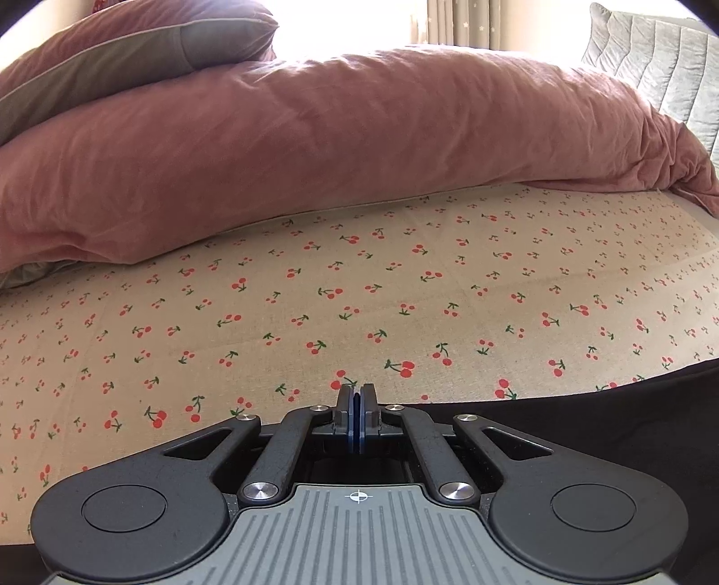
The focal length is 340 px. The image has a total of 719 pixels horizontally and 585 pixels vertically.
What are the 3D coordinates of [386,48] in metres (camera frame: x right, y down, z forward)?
(0.030, -0.305, 0.300)

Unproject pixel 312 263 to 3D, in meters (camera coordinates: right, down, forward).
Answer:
(-0.040, -0.041, 0.282)

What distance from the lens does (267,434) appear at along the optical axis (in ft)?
0.30

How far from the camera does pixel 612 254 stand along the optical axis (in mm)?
294

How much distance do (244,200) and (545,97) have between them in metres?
0.39

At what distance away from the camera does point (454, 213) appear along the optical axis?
0.35 m

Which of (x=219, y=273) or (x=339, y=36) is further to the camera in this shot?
(x=339, y=36)

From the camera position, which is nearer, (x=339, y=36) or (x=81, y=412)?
(x=81, y=412)

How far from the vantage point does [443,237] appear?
0.31 metres

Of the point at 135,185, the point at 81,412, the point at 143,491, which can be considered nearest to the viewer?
the point at 143,491

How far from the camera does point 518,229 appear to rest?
32.2 cm

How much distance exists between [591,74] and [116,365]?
847mm

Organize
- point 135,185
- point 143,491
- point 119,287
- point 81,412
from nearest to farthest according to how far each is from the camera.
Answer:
point 143,491 < point 81,412 < point 135,185 < point 119,287

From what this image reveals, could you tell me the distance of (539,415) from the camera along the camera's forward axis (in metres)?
0.15

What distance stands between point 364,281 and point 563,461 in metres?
0.21

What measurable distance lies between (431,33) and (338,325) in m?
2.21

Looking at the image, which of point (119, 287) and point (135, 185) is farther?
point (119, 287)

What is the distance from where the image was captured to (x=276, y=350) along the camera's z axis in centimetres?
21.4

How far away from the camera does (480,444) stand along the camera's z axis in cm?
7.8

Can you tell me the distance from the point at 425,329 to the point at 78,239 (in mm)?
357

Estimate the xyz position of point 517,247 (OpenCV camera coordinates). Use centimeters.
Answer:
(15.1, -6.3, 29.6)

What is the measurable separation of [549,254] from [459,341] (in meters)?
0.16

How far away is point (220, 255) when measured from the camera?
29.9 centimetres
